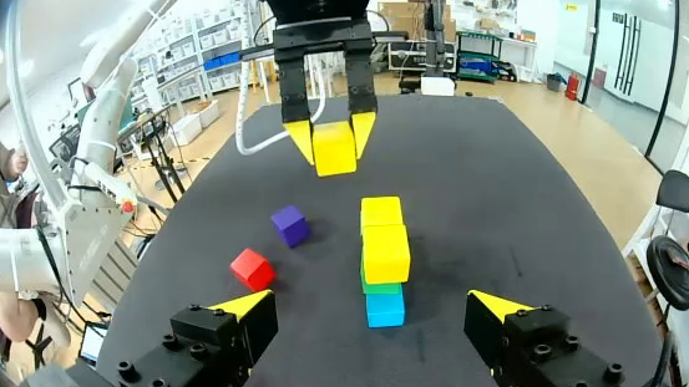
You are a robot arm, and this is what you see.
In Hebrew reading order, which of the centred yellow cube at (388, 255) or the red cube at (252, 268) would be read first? The centred yellow cube
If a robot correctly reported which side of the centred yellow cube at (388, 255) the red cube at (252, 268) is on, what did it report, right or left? Left
